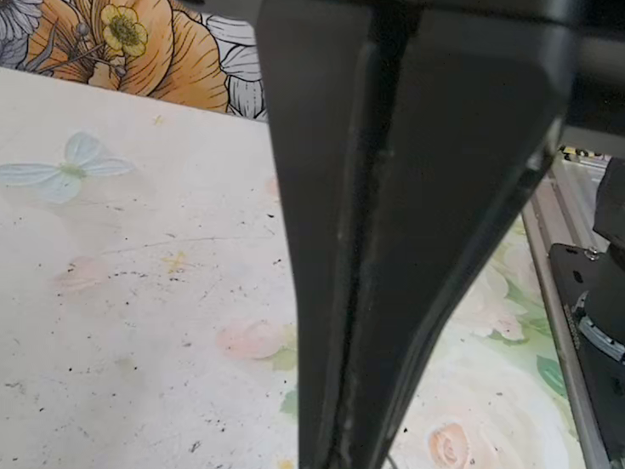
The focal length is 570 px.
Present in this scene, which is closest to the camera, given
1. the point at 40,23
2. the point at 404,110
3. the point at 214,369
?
the point at 404,110

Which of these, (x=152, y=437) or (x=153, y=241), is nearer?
(x=152, y=437)

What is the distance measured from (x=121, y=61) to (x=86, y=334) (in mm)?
452

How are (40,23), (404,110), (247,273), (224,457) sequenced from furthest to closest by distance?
(40,23)
(247,273)
(224,457)
(404,110)

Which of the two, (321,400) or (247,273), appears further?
(247,273)

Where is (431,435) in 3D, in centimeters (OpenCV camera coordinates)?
(7.1, 10.9, 34.6)

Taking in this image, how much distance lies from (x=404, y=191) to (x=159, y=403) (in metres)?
0.293

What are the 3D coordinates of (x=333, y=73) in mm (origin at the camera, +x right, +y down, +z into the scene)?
(3, -22, 83)

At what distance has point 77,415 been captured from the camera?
0.327 metres

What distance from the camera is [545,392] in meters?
0.382

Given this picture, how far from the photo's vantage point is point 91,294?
1.311 ft

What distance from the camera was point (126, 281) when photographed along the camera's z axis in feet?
1.365

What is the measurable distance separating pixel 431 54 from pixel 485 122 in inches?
0.44

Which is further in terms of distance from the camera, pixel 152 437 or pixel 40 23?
pixel 40 23

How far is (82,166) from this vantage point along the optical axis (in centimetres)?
52.6

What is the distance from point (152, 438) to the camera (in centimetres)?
32.1

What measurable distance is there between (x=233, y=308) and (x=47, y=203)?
0.624 ft

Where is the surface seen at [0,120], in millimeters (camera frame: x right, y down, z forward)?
(-307, -107, 570)

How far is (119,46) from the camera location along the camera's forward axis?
2.349 ft

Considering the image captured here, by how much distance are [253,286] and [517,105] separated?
0.366 meters

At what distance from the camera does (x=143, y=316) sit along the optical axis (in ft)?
1.281

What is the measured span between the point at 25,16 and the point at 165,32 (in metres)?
0.182

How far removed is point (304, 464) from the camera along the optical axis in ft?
0.337
